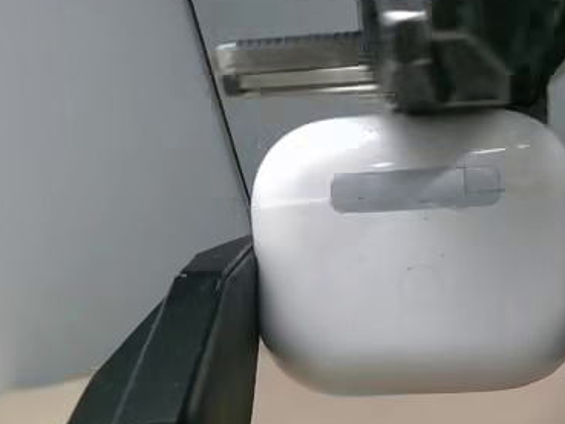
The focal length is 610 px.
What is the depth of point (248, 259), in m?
0.092
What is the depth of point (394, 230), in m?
0.090
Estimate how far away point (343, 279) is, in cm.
9.0
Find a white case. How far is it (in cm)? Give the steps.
Location: (417, 241)
Endpoints: (412, 118), (422, 390)
Apparent size = √((422 − 412)² + (390 − 118)²) = 272 px
Physical size ≈ 4.1 cm
Distance = focal length × physical size ÷ apparent size = 610 × 4.1 ÷ 272 = 9.2 cm
